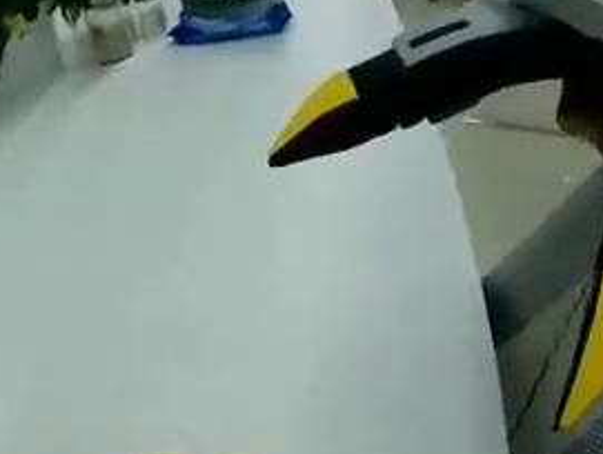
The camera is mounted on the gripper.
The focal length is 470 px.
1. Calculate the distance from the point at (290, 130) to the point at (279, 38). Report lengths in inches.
20.5
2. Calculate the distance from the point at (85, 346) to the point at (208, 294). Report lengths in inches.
3.7
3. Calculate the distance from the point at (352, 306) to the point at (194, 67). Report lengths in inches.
17.0
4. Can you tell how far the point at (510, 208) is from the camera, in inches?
65.6
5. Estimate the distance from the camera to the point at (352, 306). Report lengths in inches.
12.2
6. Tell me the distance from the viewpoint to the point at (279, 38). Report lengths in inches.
25.9
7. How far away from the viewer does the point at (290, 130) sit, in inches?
7.7
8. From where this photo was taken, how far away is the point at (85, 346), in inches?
11.5
